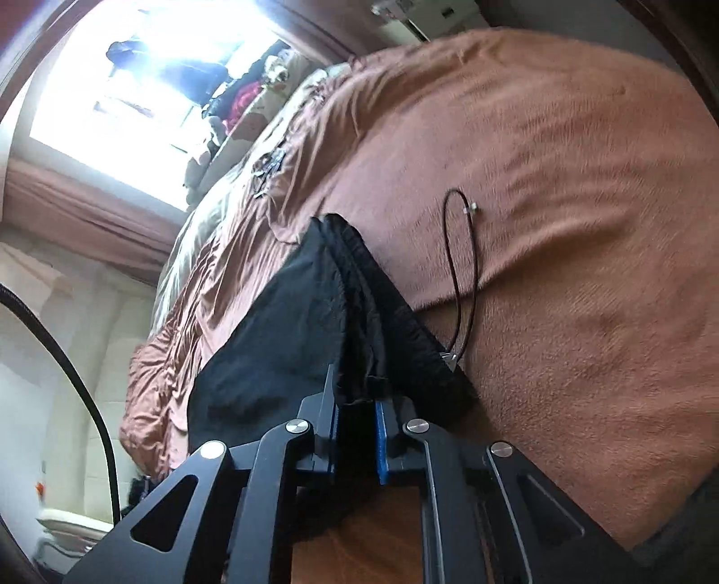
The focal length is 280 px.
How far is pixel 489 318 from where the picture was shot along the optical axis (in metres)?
0.12

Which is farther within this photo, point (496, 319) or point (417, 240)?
point (417, 240)

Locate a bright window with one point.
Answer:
(148,81)

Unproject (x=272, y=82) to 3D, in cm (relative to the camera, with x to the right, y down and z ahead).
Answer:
(-40.3, -107.1, 100.4)

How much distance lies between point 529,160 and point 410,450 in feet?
0.52

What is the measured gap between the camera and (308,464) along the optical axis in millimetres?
64

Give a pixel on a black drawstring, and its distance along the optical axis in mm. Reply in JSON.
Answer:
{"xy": [463, 270], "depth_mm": 142}

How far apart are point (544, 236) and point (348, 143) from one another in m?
0.25

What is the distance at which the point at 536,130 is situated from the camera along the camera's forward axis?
121 mm

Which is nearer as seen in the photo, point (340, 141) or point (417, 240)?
point (417, 240)

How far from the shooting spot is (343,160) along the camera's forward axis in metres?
0.28

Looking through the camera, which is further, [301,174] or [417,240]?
[301,174]

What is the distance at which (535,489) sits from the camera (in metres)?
0.04

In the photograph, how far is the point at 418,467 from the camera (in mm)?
62

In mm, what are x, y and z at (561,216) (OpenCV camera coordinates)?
(100, -42, 104)

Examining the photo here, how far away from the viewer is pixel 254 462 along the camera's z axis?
0.06 m

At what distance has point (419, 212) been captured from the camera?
178 mm

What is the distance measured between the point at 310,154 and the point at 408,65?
17.0cm

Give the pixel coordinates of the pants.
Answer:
[315, 324]

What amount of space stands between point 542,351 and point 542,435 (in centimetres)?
3.7

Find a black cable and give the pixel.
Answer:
(81, 387)
